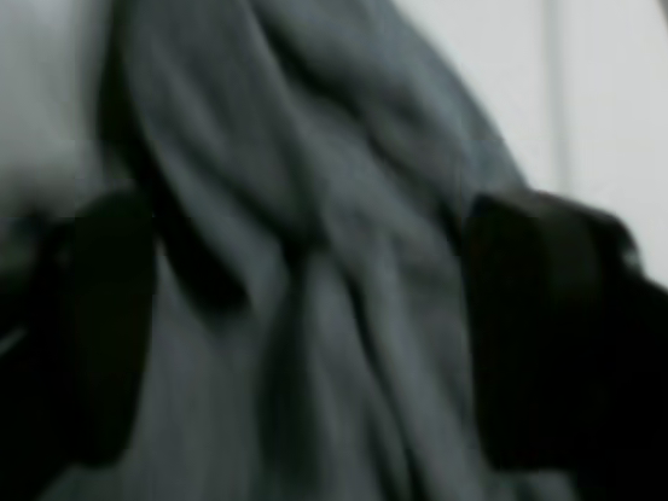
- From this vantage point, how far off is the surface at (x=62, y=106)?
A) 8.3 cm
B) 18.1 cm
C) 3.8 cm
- B) 18.1 cm
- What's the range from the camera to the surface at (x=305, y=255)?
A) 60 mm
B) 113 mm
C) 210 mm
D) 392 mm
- C) 210 mm
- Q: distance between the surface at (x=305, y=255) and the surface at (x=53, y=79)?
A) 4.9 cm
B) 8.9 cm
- B) 8.9 cm
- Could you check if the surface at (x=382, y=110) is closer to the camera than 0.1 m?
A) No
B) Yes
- A) No
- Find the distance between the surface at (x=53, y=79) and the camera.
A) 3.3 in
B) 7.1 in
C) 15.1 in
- B) 7.1 in
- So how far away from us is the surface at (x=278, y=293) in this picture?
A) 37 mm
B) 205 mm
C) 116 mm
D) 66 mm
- B) 205 mm
